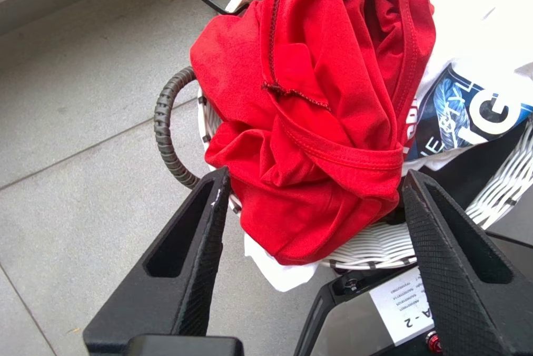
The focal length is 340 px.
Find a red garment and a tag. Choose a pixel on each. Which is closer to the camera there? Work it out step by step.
Red garment: pixel (308, 66), depth ≈ 27.6 cm
Tag: pixel (400, 297), depth ≈ 50.1 cm
Comparison: 27.6 < 50.1
Closer to the camera: red garment
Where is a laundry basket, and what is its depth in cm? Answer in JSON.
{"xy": [378, 250], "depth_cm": 38.3}
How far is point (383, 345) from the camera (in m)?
0.513
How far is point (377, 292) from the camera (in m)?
0.497
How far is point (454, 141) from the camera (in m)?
0.330
